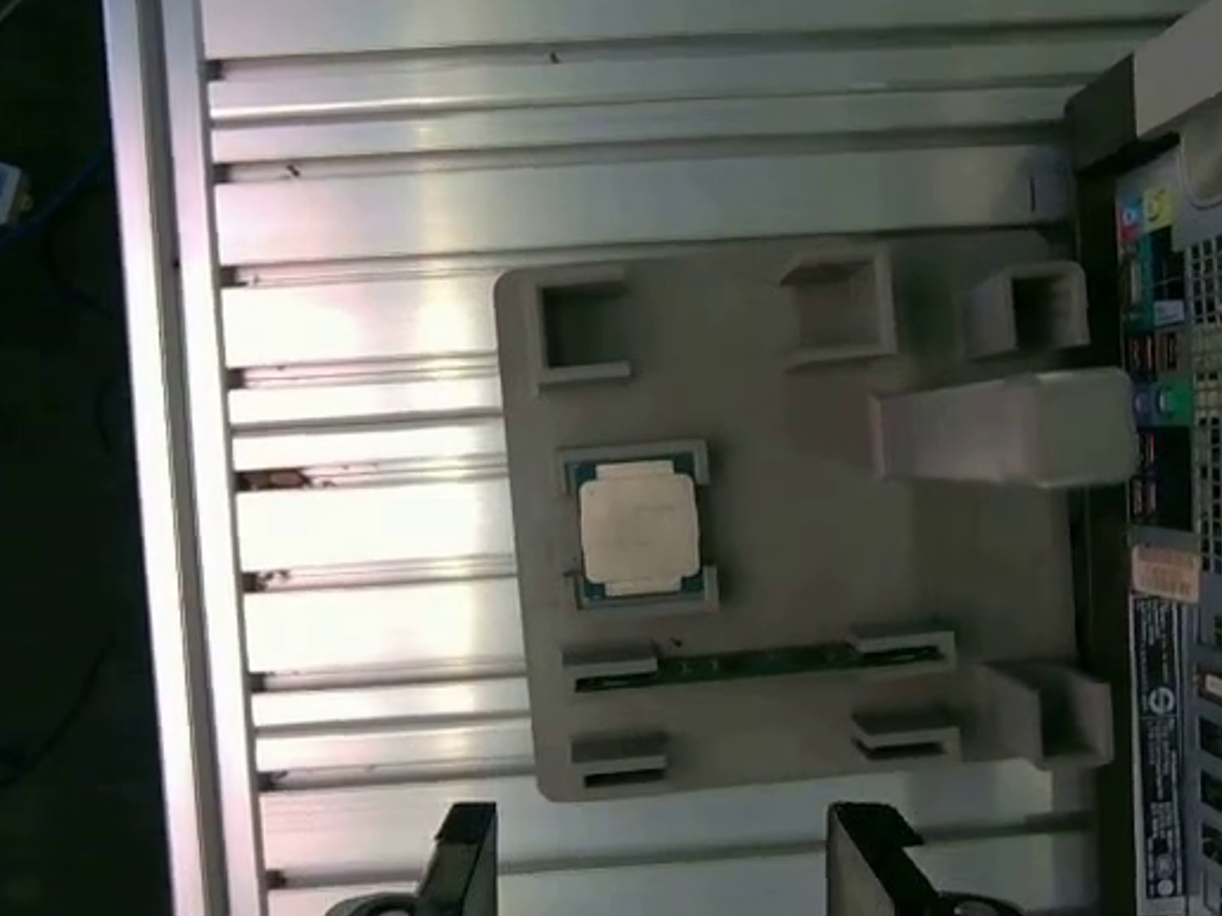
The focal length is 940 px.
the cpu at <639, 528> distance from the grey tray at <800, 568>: 6.8cm
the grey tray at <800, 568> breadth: 22.6cm
